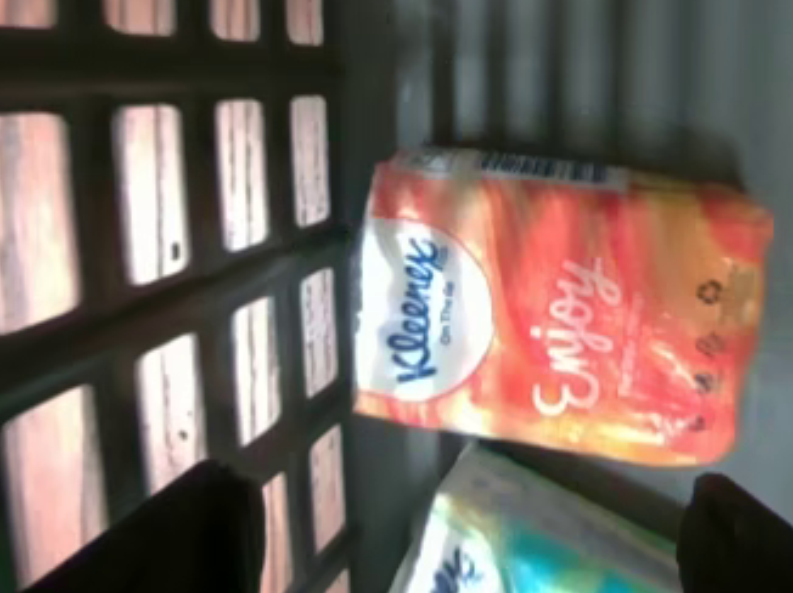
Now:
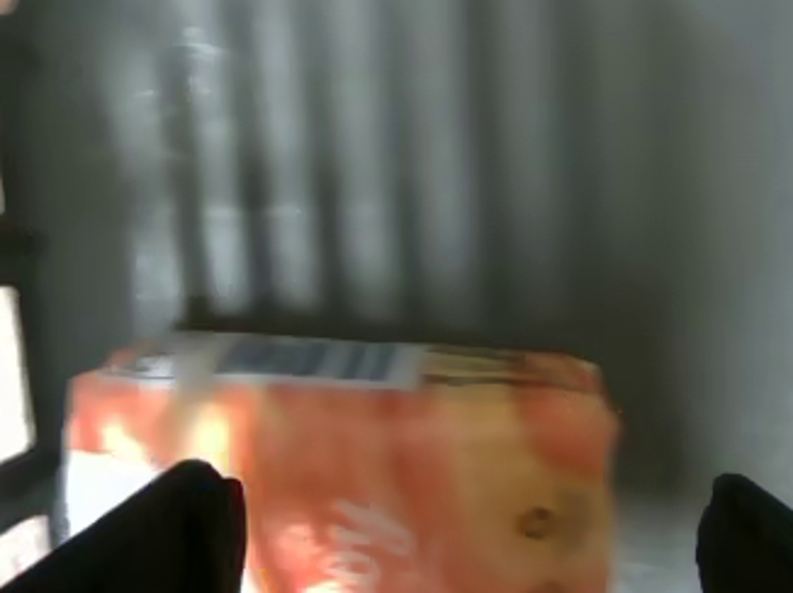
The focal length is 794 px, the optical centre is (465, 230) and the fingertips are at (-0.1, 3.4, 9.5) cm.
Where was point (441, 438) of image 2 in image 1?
[645, 226]
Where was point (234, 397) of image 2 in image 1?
[494, 187]
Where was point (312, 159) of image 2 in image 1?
[546, 24]
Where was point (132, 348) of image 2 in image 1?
[408, 153]
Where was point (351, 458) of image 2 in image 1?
[578, 234]
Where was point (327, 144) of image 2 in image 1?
[559, 13]
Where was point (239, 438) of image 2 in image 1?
[497, 215]
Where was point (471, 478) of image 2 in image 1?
[665, 255]
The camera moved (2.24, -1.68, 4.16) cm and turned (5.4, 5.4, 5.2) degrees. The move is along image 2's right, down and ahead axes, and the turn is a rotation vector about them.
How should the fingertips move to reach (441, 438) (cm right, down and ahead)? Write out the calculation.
Same point in image 1: (645, 226)
Lens distortion: small
With the camera's turn undone = (645, 226) rotated by (-5.4, -5.4, -5.2) degrees = (571, 288)
Shift in y = 288 - 438 = -150 px
Pixels from centre = 288 - 230 = 58 px
Depth = (focal length · move down - pixels from centre · move ahead) / shift = (794 · (-1.68) - 58 · 4.16) / (-150) = (-1333.92 - 241.28) / (-150) = -1575.2 / (-150) = 10.5 cm
Right of the camera = (x - centre x) · depth / focal length = (441 - 465) · 10.5 / 794 = -0.3 cm
Down from the camera = (y - centre y) · depth / focal length = (438 - 230) · 10.5 / 794 = 2.8 cm
From the fingertips = (right, down, depth) - fingertips = (-0.3, 2.8, 10.5) - (-0.1, 3.4, 9.5) = (-0.2, -0.6, 1.0) cm
Between the fingers? maybe
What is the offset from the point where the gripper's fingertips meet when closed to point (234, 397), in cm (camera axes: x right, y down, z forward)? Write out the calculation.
Same point in image 1: (494, 187)
Lens distortion: small
With the camera's turn undone = (494, 187) rotated by (-5.4, -5.4, -5.2) degrees = (419, 263)
Shift in x = 419 - 234 = 185 px
Pixels from centre = 419 - 465 = -46 px
Depth = (focal length · move right - pixels from centre · move ahead) / shift = (794 · 2.24 - (-46) · 4.16) / 185 = (1778.56 - (-191.36)) / 185 = 1969.92 / 185 = 10.6 cm
Right of the camera = (x - centre x) · depth / focal length = (234 - 465) · 10.6 / 794 = -3.1 cm
Down from the camera = (y - centre y) · depth / focal length = (397 - 230) · 10.6 / 794 = 2.2 cm
From the fingertips = (right, down, depth) - fingertips = (-3.1, 2.2, 10.6) - (-0.1, 3.4, 9.5) = (-3.0, -1.2, 1.1) cm
Between the fingers? maybe
